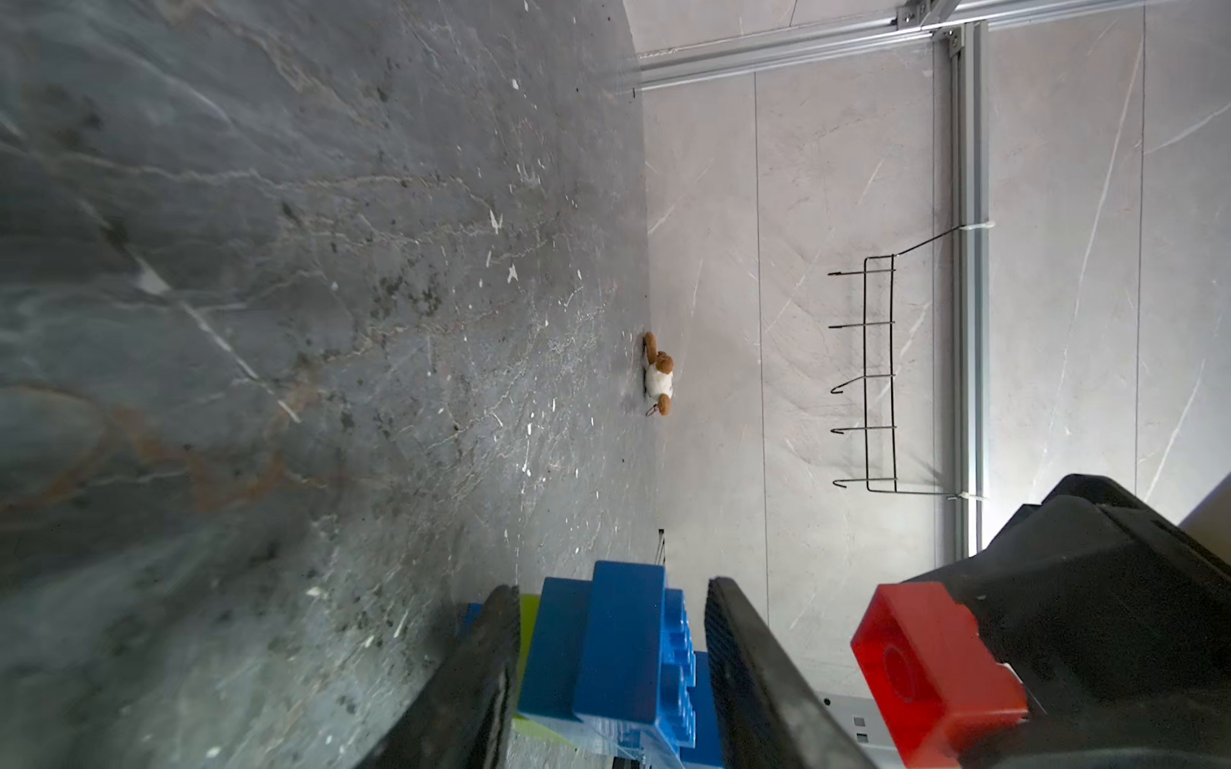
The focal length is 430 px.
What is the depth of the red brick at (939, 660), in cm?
11.2
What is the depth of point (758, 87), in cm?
69.4
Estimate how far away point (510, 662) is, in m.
0.09
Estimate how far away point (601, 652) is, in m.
0.11
